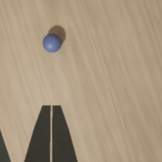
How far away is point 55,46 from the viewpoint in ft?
1.065

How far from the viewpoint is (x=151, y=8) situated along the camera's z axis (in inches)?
12.93

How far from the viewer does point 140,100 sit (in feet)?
1.260

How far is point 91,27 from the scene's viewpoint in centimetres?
34.5

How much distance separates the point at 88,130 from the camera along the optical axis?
41.2 cm

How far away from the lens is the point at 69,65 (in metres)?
0.371
